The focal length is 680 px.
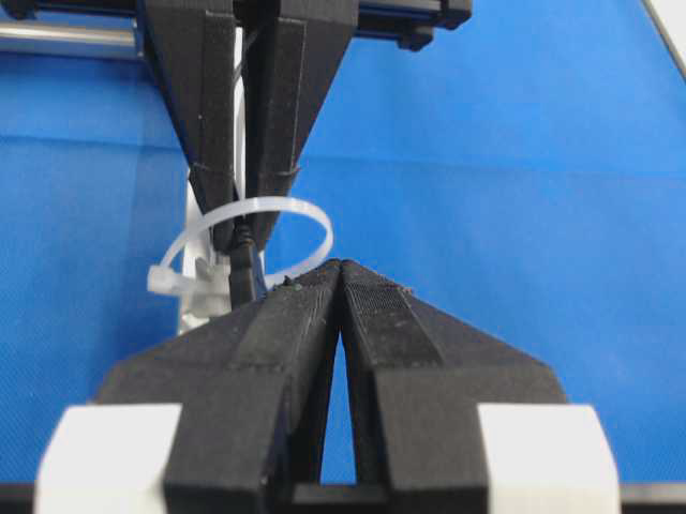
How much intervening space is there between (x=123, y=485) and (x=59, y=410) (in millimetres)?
186

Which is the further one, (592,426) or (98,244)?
(98,244)

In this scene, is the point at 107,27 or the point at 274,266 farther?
the point at 107,27

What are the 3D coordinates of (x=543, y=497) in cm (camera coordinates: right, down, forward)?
(1.9, 2.2, 6.0)

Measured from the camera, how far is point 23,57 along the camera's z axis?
1.087 feet

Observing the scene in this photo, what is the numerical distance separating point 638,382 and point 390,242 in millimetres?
116

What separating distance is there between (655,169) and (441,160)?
0.122m

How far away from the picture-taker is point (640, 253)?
12.72 inches

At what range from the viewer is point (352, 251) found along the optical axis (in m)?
0.294

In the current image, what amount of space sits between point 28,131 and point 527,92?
26.3 cm

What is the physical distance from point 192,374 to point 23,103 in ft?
0.924

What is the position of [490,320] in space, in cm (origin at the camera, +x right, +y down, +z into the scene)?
(6.6, 2.8, 28.3)

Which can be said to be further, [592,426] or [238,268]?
[238,268]

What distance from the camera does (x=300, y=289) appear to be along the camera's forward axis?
4.85 inches

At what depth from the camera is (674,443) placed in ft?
0.855

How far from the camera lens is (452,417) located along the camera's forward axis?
0.067 m

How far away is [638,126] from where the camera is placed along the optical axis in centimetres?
38.6

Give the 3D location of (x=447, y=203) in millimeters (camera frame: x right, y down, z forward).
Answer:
(55, -23, 321)

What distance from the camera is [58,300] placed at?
0.835ft

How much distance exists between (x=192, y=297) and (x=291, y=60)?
0.286 ft

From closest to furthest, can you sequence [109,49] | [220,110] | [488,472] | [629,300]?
[488,472] → [220,110] → [629,300] → [109,49]

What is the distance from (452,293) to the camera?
288mm

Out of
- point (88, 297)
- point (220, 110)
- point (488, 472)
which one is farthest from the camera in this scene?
point (88, 297)
